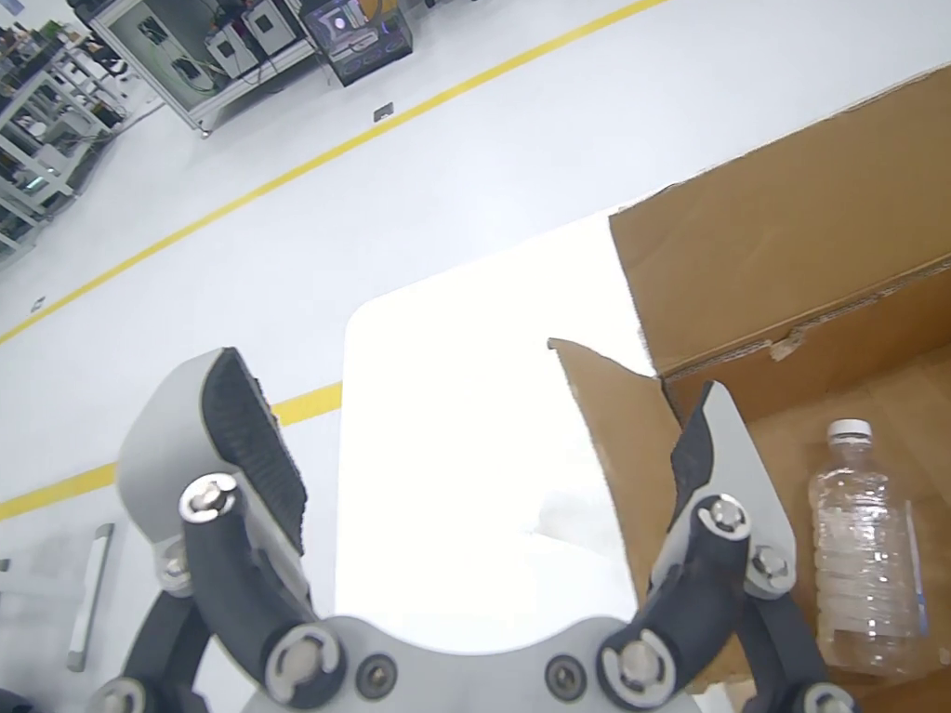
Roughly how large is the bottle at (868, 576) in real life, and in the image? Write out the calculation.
Physical size ~ 18.3 cm
Edges: (859, 420), (874, 674)
Size in the image = sqrt((874 - 859)**2 + (674 - 420)**2) = 254 px
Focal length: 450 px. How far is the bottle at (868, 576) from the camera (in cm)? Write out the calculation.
Depth = focal length * physical size / size in the image = 450 * 18.3 / 254 = 32.4 cm
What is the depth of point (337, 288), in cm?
171.7
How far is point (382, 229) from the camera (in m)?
1.788
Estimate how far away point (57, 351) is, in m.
2.399
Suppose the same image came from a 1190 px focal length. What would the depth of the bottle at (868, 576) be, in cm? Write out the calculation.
Depth = focal length * physical size / size in the image = 1190 * 18.3 / 254 = 85.7 cm
